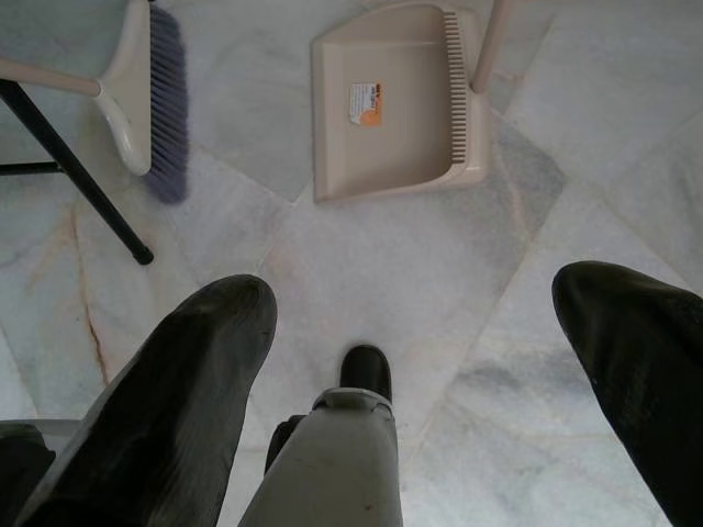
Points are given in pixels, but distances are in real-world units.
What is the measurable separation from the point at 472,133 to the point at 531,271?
21.2 centimetres

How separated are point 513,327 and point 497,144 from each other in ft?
0.86

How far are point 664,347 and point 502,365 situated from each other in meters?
0.59

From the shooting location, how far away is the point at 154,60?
640 millimetres

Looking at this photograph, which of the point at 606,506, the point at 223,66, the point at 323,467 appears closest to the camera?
the point at 323,467

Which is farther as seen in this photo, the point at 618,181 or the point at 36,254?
the point at 36,254

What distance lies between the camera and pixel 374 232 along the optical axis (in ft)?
2.12

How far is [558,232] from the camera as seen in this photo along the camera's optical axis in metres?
0.63

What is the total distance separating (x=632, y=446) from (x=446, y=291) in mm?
562

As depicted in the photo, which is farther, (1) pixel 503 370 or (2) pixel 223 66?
(2) pixel 223 66

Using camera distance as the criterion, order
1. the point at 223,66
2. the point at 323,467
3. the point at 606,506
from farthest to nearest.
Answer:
1. the point at 223,66
2. the point at 606,506
3. the point at 323,467

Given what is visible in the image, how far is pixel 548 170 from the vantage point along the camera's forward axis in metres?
0.63

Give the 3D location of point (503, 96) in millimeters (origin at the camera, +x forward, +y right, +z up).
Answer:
(643, 220, 234)

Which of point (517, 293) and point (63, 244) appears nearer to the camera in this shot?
point (517, 293)

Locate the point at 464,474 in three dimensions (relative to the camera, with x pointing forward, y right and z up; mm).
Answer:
(611, 155, -298)

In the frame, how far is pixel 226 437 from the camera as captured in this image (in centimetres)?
8.0

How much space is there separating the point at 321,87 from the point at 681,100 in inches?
20.07

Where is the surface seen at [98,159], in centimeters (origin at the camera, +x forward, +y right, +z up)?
(69.0, -39.3, 15.3)

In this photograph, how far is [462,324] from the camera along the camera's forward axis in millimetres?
627

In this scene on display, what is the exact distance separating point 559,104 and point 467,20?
0.18 metres

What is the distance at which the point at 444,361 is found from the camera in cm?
62.5

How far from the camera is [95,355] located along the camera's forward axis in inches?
26.38

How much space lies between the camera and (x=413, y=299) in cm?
63.5
